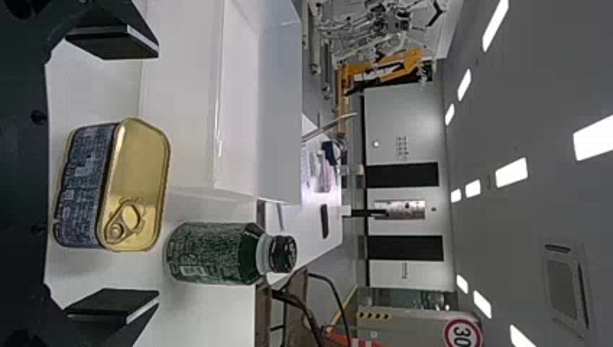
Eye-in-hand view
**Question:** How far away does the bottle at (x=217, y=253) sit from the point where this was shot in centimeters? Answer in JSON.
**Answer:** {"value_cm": 31}

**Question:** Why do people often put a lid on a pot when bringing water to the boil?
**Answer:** A lid keeps the heat in, so the water boils sooner.

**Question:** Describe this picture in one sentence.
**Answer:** A sideways view of a white table with a gold-topped tin, a dark green bottle and a whitish open container, in a large room with bright ceiling lights.

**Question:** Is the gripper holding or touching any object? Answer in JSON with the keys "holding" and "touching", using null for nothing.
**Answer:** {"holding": null, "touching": null}

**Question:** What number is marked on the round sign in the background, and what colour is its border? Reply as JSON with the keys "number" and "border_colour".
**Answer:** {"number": 30, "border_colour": "red"}

